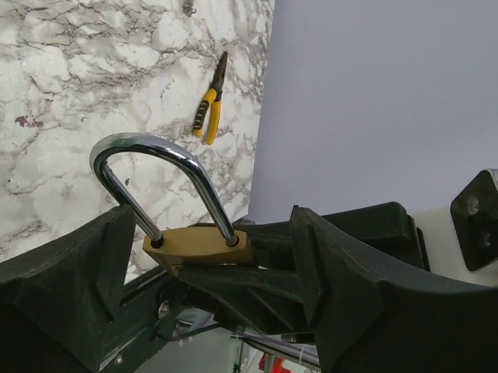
how far is the hand from the padlock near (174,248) at the finger tips 1.6 in
how far to the chrome shackle from the fingertips 1.8 in
